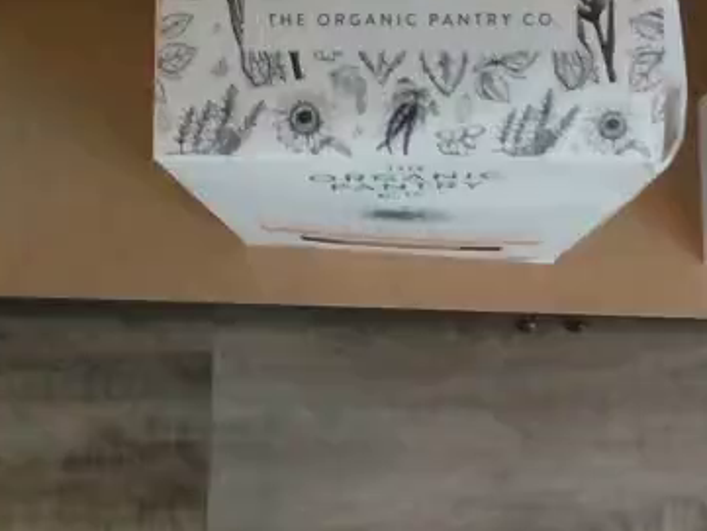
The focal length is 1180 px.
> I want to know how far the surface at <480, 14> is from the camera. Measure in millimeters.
268
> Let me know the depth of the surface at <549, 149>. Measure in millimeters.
272
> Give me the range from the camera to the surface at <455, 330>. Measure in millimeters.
521
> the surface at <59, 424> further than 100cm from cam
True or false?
False
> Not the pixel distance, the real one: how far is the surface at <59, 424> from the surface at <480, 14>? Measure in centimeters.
32.3
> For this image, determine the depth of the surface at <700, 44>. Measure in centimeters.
45.7
